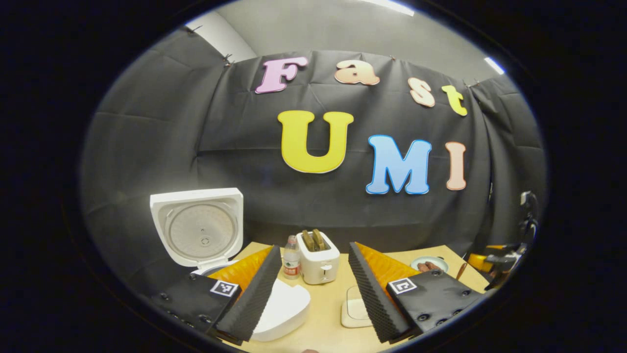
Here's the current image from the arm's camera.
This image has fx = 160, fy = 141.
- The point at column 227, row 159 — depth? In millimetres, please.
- Around 758 millimetres.
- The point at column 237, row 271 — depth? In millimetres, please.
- Around 87 millimetres.
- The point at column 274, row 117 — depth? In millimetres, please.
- Around 720 millimetres.
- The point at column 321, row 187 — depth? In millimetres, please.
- Around 737 millimetres.
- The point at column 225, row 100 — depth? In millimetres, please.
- Around 736 millimetres.
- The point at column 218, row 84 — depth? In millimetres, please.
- Around 729 millimetres.
